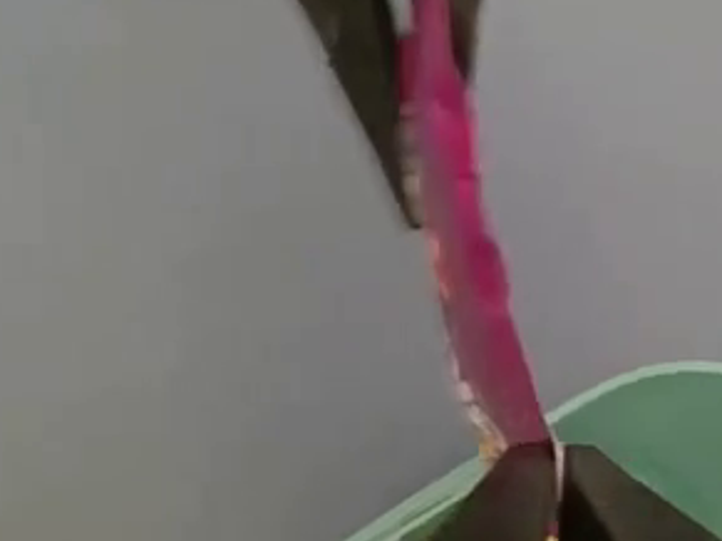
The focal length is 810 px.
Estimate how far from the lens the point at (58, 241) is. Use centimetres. I'd estimate 32.4 cm.
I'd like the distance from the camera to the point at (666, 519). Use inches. Roughly 3.0 in from the viewpoint.
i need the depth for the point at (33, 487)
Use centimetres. Somewhere near 30.3 cm.
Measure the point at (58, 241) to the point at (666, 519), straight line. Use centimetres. 28.8 cm or so.
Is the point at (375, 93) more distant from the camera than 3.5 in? yes
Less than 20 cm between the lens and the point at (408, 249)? no
